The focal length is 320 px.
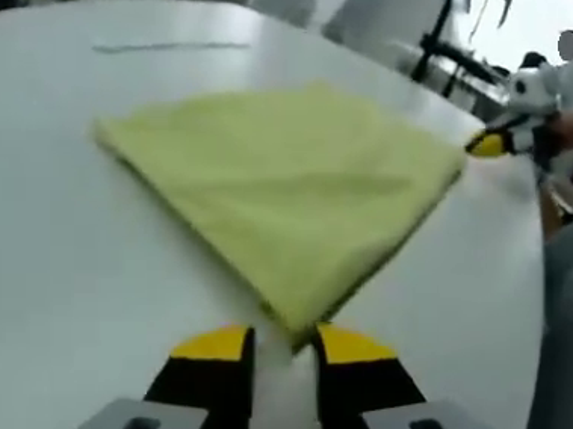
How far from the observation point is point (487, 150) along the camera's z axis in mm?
354

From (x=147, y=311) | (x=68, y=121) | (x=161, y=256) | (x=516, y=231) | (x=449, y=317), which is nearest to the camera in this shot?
(x=147, y=311)

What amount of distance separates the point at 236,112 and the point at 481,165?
368 millimetres

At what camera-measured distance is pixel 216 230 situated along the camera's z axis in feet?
0.528

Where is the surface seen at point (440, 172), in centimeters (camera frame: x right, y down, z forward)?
(17.0, -4.4, 32.2)

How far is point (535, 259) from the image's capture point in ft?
0.861

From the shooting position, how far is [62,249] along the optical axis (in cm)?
13.2

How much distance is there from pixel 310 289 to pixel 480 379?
0.388 feet

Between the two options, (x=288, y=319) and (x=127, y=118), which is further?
(x=127, y=118)

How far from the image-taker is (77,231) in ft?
0.469

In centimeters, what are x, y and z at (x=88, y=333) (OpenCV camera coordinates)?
(-8.2, 5.1, 10.9)

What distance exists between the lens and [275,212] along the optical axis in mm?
179

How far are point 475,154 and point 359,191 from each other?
246 millimetres

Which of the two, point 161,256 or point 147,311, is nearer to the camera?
point 147,311

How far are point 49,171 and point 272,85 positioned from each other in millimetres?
297

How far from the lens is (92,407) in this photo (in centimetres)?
8.8

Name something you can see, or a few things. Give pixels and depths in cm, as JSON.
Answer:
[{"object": "garment", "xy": [291, 189], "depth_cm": 19.9}]

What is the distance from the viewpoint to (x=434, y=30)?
874mm
